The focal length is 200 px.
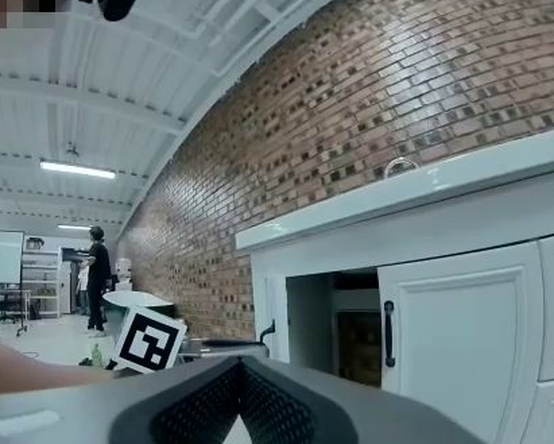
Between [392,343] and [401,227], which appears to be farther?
[401,227]

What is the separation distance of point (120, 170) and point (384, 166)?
13.278 feet

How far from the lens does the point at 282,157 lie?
3.980 ft

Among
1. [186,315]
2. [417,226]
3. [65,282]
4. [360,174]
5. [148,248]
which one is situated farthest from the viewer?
[65,282]

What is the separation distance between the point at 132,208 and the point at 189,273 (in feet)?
10.95

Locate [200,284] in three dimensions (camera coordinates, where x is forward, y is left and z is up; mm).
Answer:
(1607, 657, -527)

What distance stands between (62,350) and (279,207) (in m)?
3.09

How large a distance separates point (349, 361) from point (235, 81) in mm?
2224

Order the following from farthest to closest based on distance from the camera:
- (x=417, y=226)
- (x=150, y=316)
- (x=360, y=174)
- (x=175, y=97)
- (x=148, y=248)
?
(x=148, y=248) > (x=175, y=97) > (x=360, y=174) > (x=417, y=226) > (x=150, y=316)

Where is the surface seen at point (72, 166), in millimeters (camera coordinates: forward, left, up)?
(2104, 2917, 970)

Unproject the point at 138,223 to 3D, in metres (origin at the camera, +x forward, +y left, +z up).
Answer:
(3.517, 2.755, 0.056)

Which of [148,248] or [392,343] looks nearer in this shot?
[392,343]

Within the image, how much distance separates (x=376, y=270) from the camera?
1.277ft

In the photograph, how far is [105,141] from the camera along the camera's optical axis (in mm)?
2371

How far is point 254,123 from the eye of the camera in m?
1.44

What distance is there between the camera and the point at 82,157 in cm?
245.0

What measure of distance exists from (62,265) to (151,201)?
3.62m

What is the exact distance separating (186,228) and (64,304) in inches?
199.63

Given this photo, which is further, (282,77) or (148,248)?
(148,248)

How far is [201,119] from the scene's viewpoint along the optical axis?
2081 millimetres

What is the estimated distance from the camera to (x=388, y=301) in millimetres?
341

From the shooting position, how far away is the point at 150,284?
257.9 centimetres

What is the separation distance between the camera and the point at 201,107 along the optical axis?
208.2 cm
